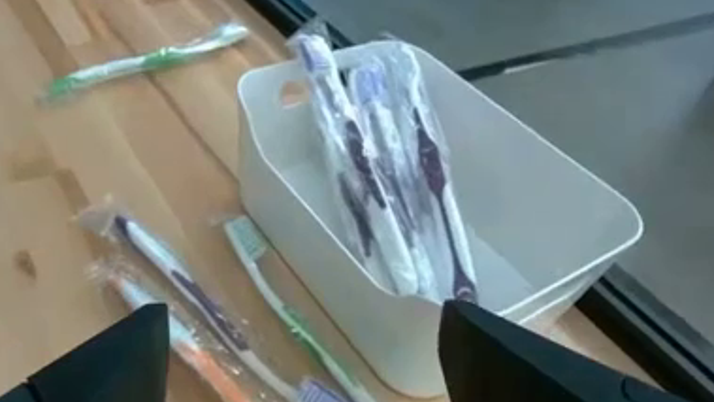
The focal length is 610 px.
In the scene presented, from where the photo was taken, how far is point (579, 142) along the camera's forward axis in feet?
7.299

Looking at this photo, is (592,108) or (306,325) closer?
(306,325)

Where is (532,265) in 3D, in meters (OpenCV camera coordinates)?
(0.100, 0.038, 0.375)

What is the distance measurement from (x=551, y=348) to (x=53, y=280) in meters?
0.292

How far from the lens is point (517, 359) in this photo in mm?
85

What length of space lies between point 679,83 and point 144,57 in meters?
2.657

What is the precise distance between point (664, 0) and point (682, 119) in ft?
3.548

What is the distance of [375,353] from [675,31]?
126.22 inches

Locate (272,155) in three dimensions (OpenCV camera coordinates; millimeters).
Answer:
(-55, -29, 388)

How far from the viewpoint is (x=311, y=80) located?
0.353 metres

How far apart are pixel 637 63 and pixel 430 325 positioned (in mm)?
2776

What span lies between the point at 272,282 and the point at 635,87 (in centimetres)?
255.2

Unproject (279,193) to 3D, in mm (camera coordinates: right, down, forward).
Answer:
(-43, -4, 331)

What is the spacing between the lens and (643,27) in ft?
9.899

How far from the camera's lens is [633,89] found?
2572 millimetres

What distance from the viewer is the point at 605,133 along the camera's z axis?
90.51 inches

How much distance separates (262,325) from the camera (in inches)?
12.65

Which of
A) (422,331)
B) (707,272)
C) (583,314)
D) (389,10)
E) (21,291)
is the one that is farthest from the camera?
(389,10)

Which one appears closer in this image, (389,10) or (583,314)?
(583,314)

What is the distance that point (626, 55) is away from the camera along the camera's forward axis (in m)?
2.783

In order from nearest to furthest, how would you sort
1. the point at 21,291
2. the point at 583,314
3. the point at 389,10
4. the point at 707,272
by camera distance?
the point at 21,291
the point at 583,314
the point at 707,272
the point at 389,10

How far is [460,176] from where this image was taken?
0.399 meters

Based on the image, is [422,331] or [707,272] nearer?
[422,331]
